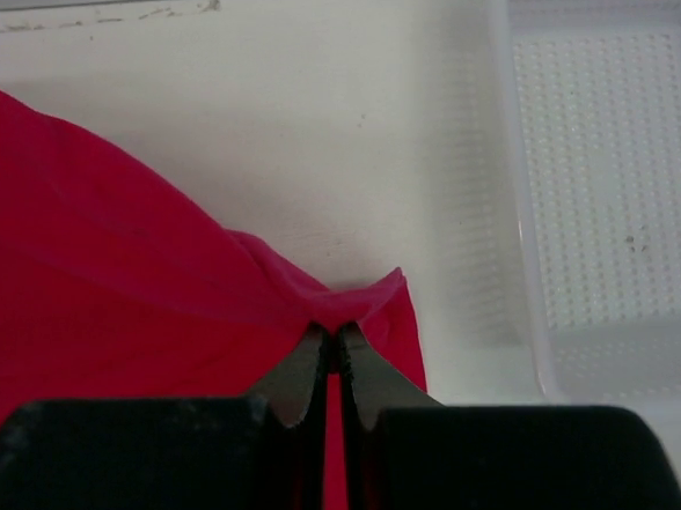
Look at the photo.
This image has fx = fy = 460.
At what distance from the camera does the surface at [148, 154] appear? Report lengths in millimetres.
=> 372 millimetres
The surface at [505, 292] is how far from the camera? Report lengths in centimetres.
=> 39.3 centimetres
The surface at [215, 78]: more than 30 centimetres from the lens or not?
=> yes
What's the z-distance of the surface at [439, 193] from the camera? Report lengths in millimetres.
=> 392 millimetres
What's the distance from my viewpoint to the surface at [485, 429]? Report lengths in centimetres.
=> 3.3 centimetres
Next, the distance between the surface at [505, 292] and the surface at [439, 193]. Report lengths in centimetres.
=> 10.2 centimetres
